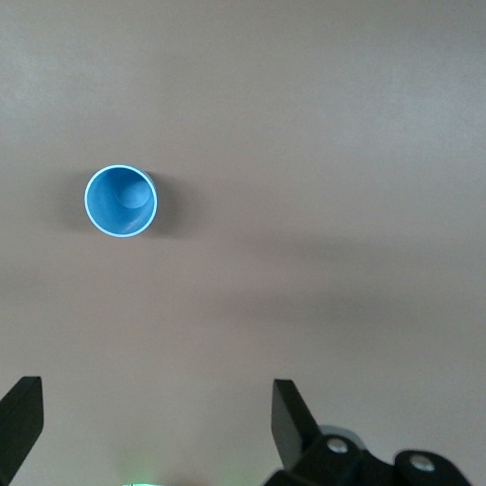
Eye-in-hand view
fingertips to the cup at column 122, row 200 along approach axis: 0.37m
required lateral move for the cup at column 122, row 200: left
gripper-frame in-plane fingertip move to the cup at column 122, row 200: left 0.07m, then up 0.08m
